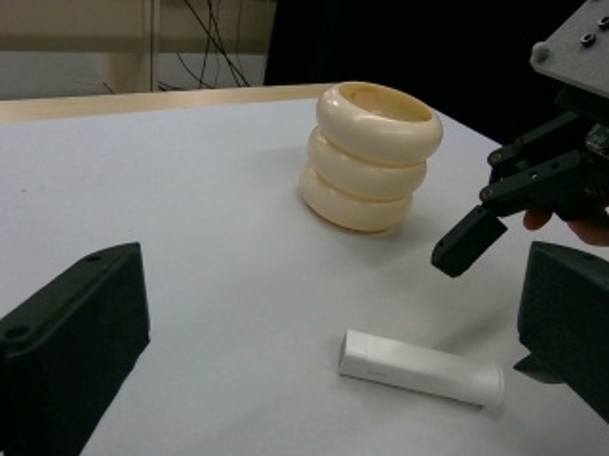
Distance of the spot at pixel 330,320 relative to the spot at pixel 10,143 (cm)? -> Approx. 31 cm.
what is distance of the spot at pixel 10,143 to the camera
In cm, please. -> Approx. 35 cm.
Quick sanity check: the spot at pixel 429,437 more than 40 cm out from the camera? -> No.
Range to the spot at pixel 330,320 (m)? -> Approx. 0.27 m.
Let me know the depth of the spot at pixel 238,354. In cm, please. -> Approx. 23 cm.
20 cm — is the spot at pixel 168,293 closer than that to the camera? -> No.
